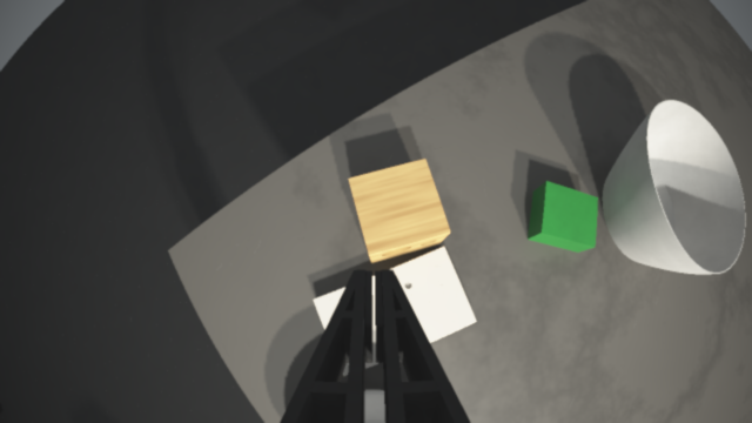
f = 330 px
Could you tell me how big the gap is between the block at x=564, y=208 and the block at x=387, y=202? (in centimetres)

8.8 cm

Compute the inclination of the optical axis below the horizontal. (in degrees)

75 degrees

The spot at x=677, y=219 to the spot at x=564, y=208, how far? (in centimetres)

19.7 cm

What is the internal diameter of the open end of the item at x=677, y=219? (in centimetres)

17.0 cm

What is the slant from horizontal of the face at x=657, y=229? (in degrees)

82 degrees

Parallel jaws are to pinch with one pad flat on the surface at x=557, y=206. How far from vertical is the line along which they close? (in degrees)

0 degrees

